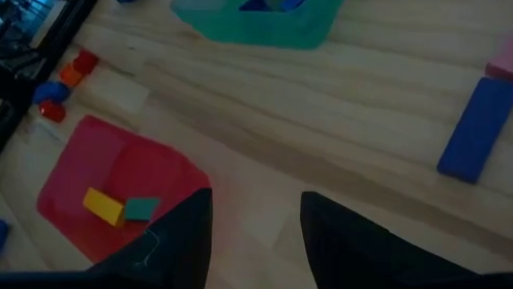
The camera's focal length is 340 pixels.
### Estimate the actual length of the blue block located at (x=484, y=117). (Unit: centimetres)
7.9 centimetres

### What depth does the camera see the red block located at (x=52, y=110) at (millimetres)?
553 millimetres

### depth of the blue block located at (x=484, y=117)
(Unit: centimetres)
23.8 centimetres

